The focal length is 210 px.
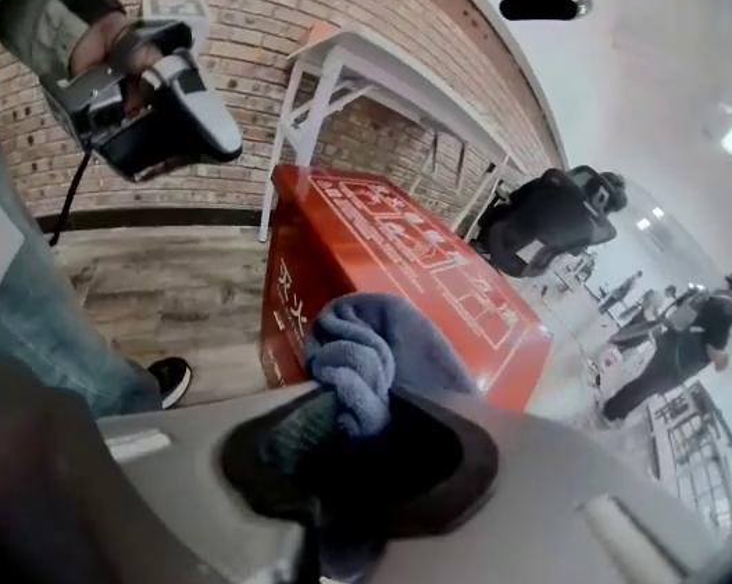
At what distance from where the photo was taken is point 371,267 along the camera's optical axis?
15.9cm

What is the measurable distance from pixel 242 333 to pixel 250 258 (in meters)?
0.360

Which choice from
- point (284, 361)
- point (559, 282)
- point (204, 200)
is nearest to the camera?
point (284, 361)

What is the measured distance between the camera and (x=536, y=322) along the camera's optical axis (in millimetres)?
194

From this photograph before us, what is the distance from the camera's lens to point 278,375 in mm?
423

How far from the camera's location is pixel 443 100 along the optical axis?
34.0 cm

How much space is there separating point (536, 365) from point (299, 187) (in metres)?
0.296

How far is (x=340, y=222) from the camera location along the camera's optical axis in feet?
0.614

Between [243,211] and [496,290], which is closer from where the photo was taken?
[496,290]

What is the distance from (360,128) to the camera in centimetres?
81.3

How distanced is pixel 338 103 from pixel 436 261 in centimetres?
49.8

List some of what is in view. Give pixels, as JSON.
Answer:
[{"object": "cloth", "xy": [372, 344]}]

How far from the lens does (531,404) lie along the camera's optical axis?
845 mm

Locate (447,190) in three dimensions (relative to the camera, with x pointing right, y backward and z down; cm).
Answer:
(38.8, -88.2, -47.4)

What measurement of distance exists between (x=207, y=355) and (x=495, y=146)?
106.0 cm

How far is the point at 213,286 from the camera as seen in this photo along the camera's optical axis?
2.168ft

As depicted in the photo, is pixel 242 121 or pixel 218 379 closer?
pixel 218 379

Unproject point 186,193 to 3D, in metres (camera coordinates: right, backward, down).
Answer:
(-0.781, -0.685, -0.414)
